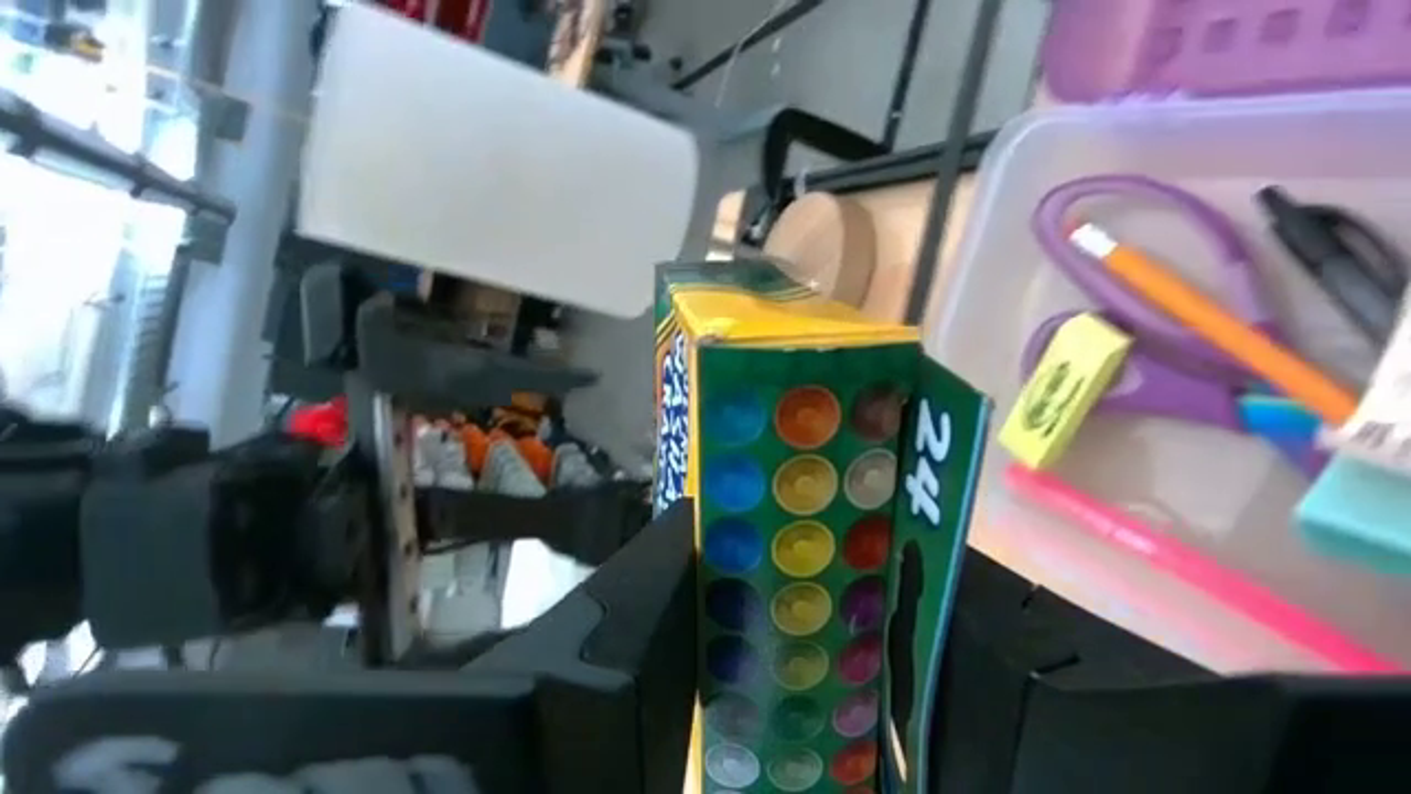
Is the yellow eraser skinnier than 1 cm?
no
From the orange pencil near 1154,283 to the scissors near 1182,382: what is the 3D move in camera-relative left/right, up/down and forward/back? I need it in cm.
right by 0.5, then down by 2.8, then back by 0.4
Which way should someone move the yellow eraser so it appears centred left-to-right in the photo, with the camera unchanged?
left
